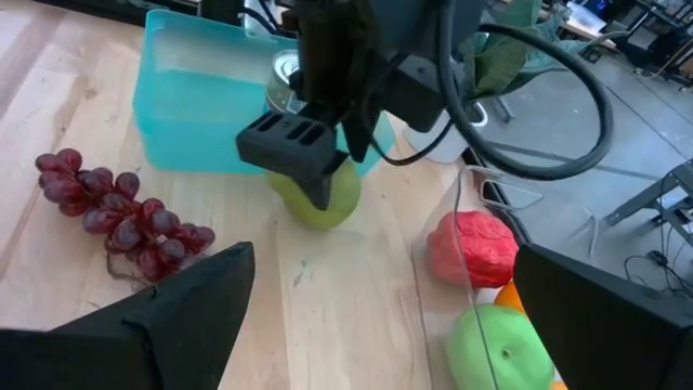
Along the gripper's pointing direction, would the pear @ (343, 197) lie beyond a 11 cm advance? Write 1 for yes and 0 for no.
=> 1
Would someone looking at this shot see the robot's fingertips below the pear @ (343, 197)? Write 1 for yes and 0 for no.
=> 1.
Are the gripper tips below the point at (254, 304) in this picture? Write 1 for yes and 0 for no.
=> 0.
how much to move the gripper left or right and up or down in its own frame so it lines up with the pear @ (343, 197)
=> Left: 0.015 m and down: 0.056 m.
